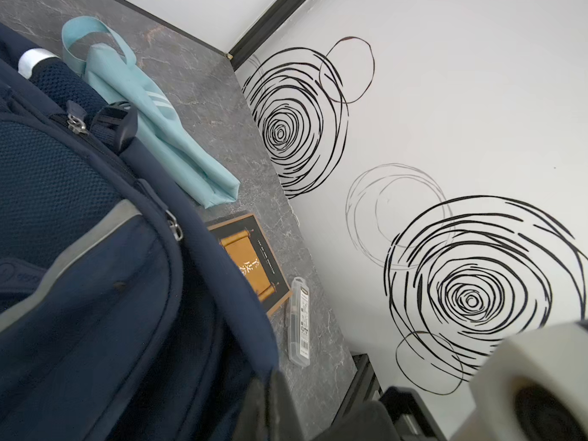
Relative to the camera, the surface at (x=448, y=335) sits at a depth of 0.58 meters.
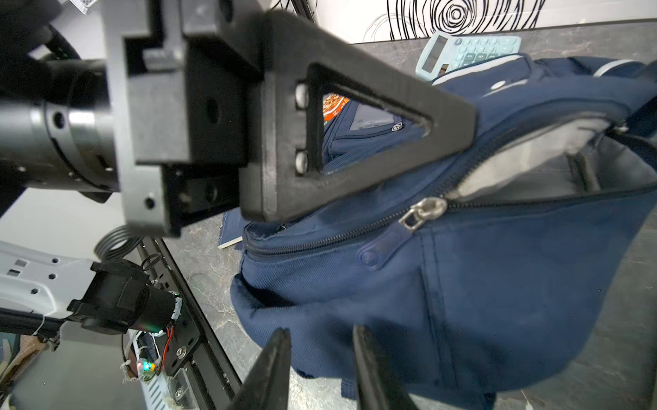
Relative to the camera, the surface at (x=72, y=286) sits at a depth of 0.28 meters.
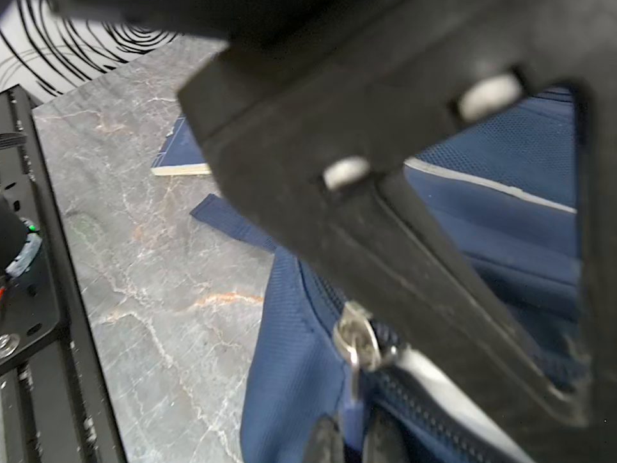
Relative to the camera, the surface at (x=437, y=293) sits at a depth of 0.07 meters.
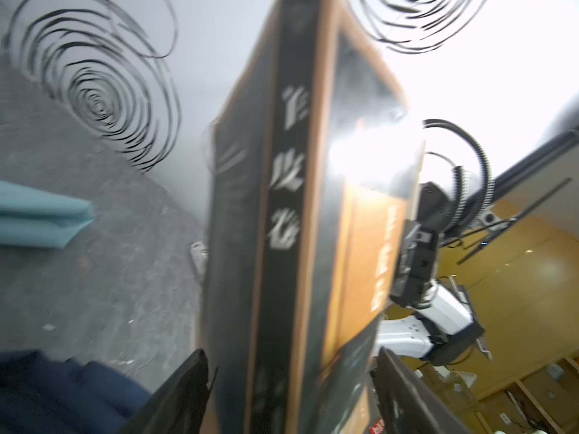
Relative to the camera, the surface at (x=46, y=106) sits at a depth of 0.44 meters.
